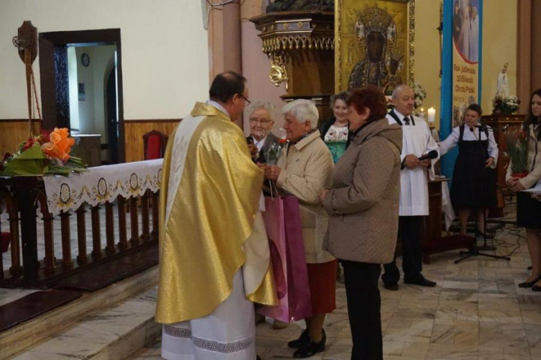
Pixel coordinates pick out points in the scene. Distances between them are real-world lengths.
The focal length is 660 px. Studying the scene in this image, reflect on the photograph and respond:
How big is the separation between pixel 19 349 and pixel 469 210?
528 cm

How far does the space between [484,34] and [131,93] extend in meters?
6.29

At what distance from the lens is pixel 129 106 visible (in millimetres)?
9477

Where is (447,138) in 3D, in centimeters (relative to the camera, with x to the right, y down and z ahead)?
(201, -48, 754)

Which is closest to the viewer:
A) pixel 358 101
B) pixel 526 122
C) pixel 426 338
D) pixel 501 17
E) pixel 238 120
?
pixel 358 101

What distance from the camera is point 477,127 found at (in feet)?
23.4

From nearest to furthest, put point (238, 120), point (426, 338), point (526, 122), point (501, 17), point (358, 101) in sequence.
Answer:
point (358, 101)
point (426, 338)
point (526, 122)
point (238, 120)
point (501, 17)

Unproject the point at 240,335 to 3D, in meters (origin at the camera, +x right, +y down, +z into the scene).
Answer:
(-0.15, 0.79, 3.35)

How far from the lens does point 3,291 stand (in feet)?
13.8

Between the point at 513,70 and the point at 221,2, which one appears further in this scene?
the point at 513,70

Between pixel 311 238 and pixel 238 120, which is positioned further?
pixel 238 120

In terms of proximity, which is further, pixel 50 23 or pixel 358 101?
pixel 50 23

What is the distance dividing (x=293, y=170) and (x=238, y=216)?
1.70ft

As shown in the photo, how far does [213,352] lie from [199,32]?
6.41 m

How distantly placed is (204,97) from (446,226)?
12.3 feet

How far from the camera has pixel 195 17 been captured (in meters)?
9.01

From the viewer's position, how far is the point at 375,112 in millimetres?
3178

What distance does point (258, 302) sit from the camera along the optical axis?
3.46 meters

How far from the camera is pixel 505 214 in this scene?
914cm

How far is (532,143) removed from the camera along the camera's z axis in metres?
4.90

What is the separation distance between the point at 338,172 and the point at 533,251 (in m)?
2.59

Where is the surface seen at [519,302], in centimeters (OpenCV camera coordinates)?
(187, 92, 495)

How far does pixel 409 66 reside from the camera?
7.58 meters
